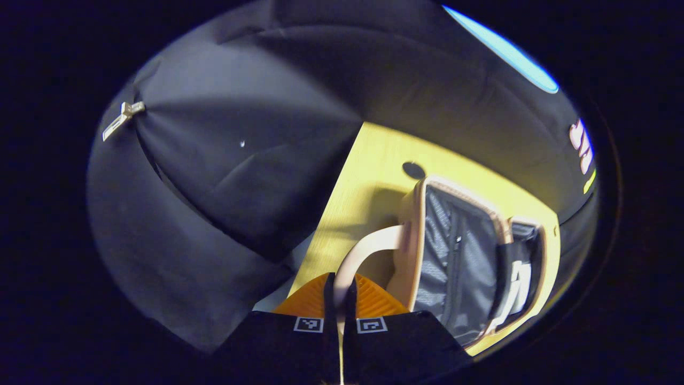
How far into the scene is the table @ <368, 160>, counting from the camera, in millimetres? 351 millimetres
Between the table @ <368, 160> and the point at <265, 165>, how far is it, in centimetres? 23.2 centimetres
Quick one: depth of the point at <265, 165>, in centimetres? 36.0 centimetres
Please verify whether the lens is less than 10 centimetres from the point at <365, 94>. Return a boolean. False
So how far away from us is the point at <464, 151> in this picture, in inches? 15.2 inches
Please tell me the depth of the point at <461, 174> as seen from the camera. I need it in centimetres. 36.5 centimetres
